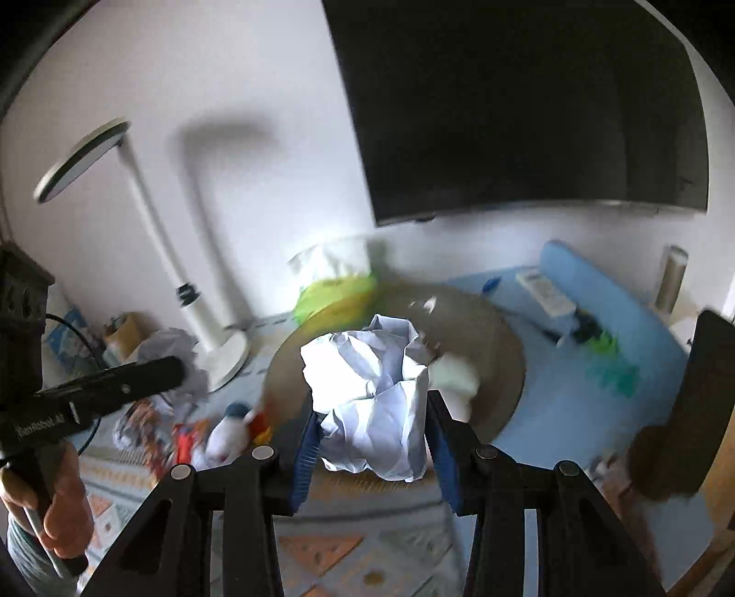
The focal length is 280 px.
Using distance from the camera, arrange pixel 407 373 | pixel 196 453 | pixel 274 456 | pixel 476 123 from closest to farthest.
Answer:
1. pixel 274 456
2. pixel 407 373
3. pixel 196 453
4. pixel 476 123

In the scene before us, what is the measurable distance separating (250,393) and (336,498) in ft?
0.683

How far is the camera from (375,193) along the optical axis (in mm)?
315

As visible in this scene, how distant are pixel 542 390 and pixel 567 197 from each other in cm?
28.4

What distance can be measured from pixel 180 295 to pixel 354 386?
43.7 cm

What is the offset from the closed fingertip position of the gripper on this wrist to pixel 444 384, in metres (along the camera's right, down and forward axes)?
(0.069, 0.021, 0.124)

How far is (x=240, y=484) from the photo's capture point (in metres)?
0.062

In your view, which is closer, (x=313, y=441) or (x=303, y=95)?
(x=313, y=441)

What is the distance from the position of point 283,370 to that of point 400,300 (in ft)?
0.569

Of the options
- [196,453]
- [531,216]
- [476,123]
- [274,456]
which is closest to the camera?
[274,456]

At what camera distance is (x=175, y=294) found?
467 mm

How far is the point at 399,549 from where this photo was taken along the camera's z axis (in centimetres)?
18.6

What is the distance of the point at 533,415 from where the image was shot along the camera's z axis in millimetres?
259

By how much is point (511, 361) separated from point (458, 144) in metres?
0.255

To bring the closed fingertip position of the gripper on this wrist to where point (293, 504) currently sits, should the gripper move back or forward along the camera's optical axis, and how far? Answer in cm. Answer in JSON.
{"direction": "back", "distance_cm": 6.4}

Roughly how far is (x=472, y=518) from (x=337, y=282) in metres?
0.360

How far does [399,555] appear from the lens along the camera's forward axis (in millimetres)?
181

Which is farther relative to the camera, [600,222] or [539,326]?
[600,222]

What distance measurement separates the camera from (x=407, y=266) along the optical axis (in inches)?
19.11

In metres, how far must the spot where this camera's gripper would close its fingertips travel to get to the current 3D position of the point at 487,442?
0.113

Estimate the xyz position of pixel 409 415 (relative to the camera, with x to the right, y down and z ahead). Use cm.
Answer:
(1.3, 3.1, 9.0)

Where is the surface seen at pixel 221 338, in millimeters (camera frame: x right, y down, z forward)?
(-264, 27, 456)

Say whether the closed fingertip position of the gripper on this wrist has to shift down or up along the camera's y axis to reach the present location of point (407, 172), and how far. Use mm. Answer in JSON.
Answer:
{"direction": "up", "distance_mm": 216}

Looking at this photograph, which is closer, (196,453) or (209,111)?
(196,453)

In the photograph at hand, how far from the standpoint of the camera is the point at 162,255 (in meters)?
0.348

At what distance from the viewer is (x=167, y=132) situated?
0.293 meters

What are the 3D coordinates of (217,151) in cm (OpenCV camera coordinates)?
(-23.6, -26.7, 33.4)
